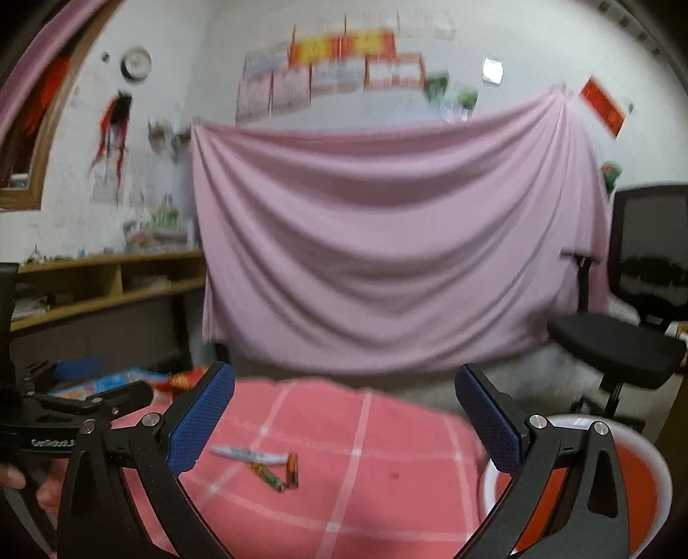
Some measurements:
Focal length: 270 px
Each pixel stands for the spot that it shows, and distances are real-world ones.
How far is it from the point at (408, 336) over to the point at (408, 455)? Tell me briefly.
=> Approximately 757 millimetres.
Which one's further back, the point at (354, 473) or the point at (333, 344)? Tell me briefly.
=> The farther one is the point at (333, 344).
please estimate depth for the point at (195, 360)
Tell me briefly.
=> Its depth is about 1259 millimetres.
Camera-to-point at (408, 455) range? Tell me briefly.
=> Somewhere near 215 millimetres.
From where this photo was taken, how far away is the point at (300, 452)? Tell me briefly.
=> Estimated at 223 millimetres.
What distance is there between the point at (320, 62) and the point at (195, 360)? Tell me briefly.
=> My estimate is 1676 millimetres.
